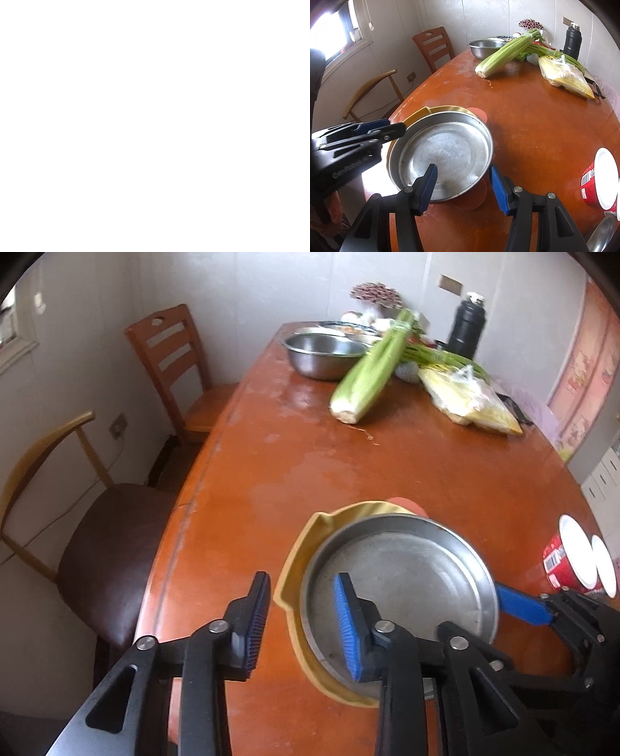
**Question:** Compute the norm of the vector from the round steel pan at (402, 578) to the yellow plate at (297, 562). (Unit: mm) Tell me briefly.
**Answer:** They're about 78 millimetres apart.

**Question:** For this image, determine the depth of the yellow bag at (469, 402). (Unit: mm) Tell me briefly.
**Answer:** The depth is 335 millimetres.

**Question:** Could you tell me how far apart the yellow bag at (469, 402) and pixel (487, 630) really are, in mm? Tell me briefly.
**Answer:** 375 millimetres

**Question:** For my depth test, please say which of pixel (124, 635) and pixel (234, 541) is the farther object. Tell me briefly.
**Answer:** That would be pixel (124, 635).

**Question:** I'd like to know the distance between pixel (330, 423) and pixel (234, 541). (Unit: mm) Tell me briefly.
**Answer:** About 211 millimetres.

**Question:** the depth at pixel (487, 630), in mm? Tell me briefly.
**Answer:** Looks like 115 millimetres.

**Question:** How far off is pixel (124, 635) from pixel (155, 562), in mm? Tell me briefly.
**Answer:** Straight line: 382 millimetres.

